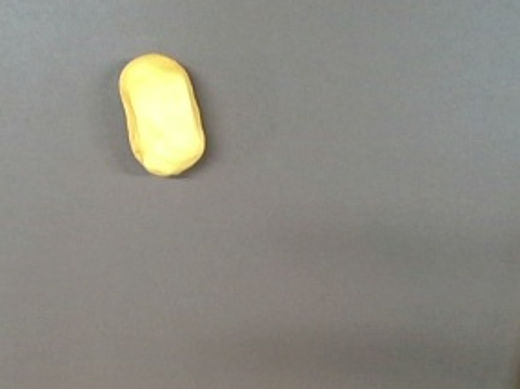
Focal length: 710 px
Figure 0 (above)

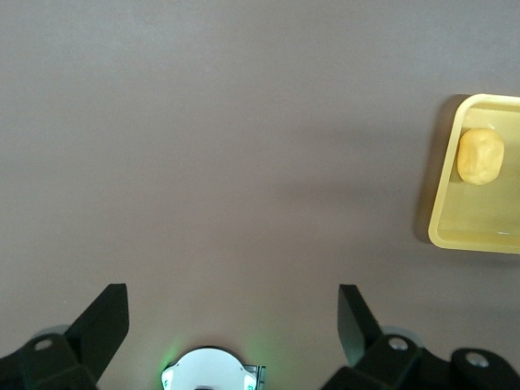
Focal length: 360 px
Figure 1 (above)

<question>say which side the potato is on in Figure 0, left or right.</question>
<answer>left</answer>
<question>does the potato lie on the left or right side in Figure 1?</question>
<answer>right</answer>
